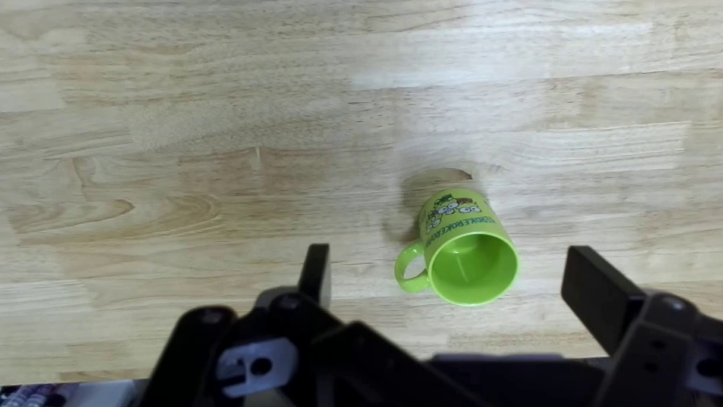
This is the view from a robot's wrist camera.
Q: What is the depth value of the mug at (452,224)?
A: Approximately 407 millimeters.
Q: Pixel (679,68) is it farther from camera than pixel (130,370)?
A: No.
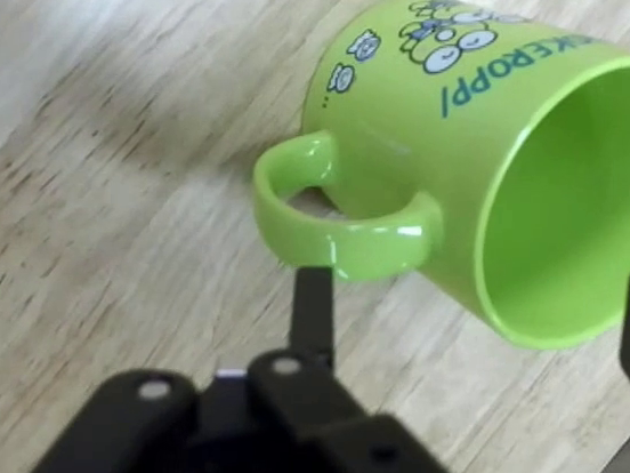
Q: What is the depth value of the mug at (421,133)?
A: Approximately 220 millimeters.
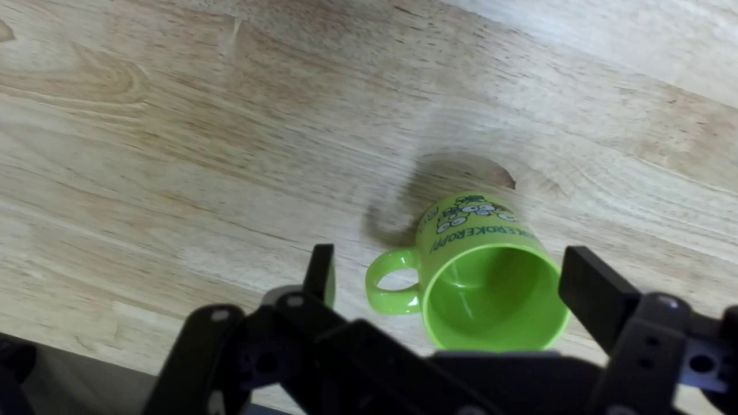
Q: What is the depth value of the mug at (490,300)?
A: Approximately 314 millimeters.
